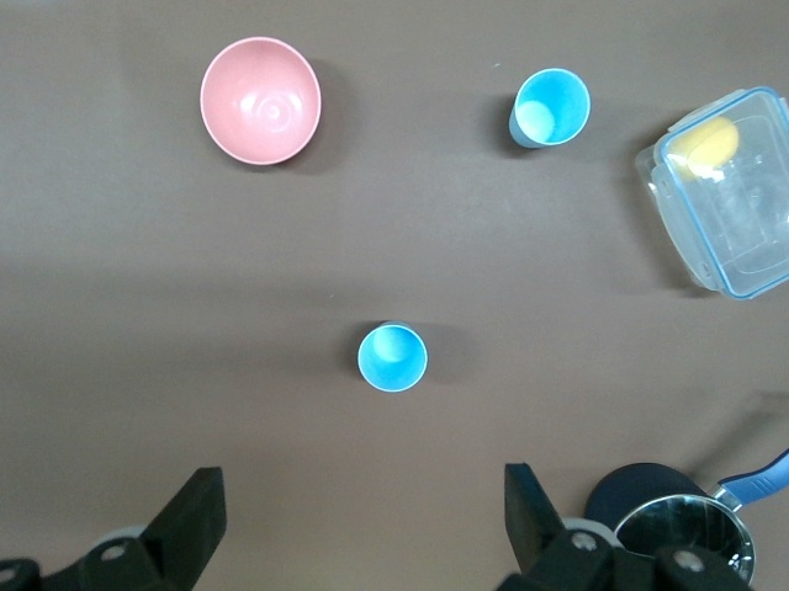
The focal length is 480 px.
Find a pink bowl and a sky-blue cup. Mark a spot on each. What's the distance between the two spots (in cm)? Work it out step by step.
Pink bowl: pixel (261, 91), depth ≈ 56.8 cm
Sky-blue cup: pixel (551, 107), depth ≈ 55.9 cm
Gap in the image plane ≈ 34.4 cm
Depth gap = 56.8 - 55.9 = 0.9 cm
Total distance = sqrt(gap in the image plane^2 + depth gap^2) = sqrt(34.4^2 + 0.9^2) = 34.4 cm
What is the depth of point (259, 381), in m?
0.629
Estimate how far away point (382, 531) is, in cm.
65.5
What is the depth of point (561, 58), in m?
0.563
